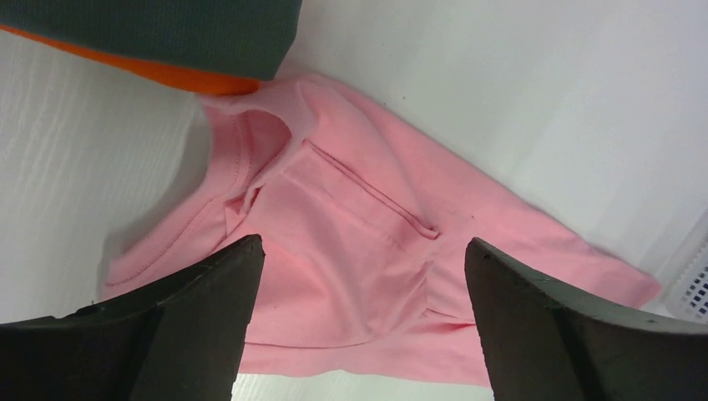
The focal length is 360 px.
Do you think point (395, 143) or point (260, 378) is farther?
point (260, 378)

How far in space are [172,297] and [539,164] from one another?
0.309m

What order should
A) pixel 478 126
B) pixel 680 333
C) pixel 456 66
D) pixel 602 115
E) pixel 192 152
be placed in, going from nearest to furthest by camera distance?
pixel 680 333
pixel 192 152
pixel 456 66
pixel 478 126
pixel 602 115

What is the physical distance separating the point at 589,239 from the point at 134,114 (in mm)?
432

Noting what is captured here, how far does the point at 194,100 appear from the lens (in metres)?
0.189

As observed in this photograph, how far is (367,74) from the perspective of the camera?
0.221m

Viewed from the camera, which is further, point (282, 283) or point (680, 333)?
point (282, 283)

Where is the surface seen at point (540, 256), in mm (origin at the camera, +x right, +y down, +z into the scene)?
(184, 57, 365)

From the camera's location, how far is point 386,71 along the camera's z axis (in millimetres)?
224

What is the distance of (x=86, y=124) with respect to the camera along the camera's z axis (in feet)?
0.575

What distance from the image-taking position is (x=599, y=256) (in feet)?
1.350

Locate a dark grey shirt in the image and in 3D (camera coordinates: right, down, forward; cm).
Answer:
(168, 25), at (-6.3, -5.8, 11.8)

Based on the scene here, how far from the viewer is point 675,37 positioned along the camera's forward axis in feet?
1.018

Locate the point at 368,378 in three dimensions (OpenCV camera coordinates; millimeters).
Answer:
(8, 172, 347)

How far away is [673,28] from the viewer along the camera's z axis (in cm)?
30.5

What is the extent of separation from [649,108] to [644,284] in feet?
0.920

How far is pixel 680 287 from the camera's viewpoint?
1.740 ft

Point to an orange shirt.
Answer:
(196, 78)

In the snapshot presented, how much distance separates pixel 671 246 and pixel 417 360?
393 millimetres
